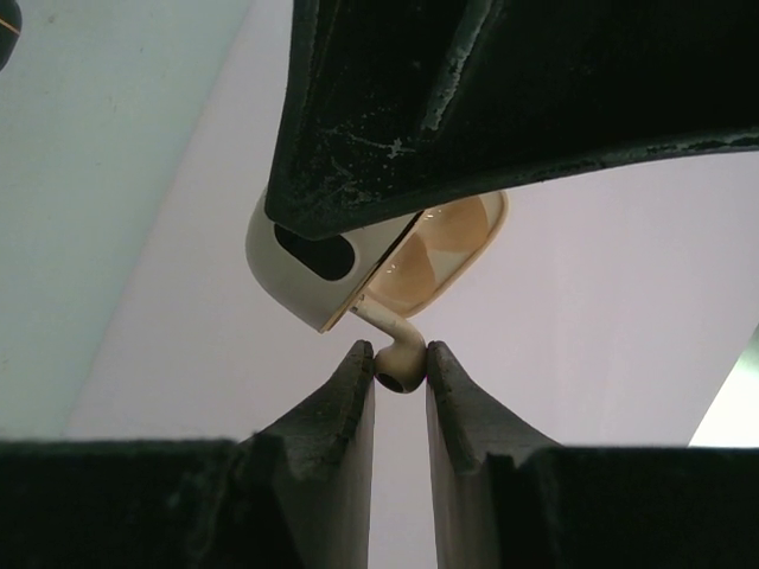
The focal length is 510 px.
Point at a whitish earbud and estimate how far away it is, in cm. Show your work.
Position in the image: (399, 360)
Opposite edges: (379, 302), (412, 390)
Size in pixels = √((412 - 379)² + (390 - 302)²) = 94 px
Physical size ≈ 2.5 cm
Depth = focal length · physical size / size in pixels = 510 · 2.5 / 94 = 13.6 cm
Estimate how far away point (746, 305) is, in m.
0.81
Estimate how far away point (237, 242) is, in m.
0.71
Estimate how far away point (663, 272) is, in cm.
78.7
